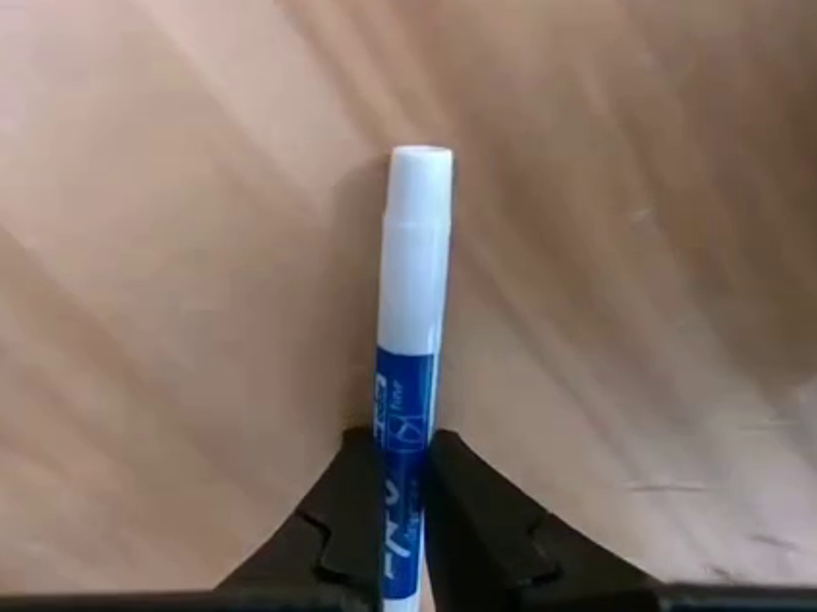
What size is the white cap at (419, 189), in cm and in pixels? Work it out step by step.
True size: about 1.1 cm
Edges: (418, 222), (421, 145)
Size in the image = sqrt((421 - 418)^2 + (222 - 145)^2) = 77 px
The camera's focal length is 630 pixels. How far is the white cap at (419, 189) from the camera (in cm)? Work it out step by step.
Distance from the camera = focal length * true size / size in the image = 630 * 1.1 / 77 = 9.0 cm
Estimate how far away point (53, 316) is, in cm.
10.1
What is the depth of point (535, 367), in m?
0.111
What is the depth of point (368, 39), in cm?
8.8
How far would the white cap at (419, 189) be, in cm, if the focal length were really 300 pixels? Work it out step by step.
Distance from the camera = focal length * true size / size in the image = 300 * 1.1 / 77 = 4.3 cm
